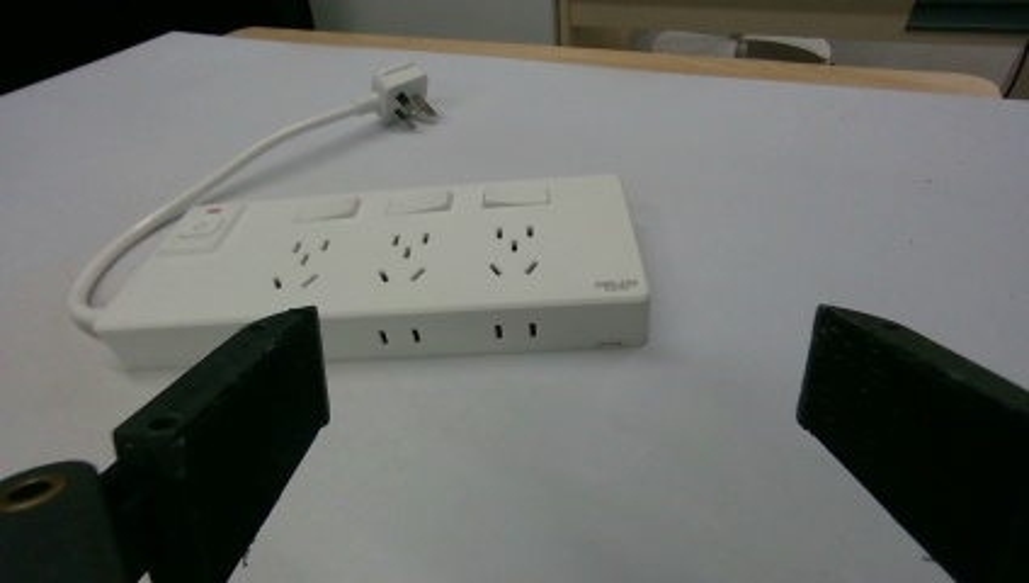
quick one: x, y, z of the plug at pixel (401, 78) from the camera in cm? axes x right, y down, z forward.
(-7.3, -13.9, 34.5)
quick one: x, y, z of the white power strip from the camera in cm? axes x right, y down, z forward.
(-1.5, -0.9, 20.3)
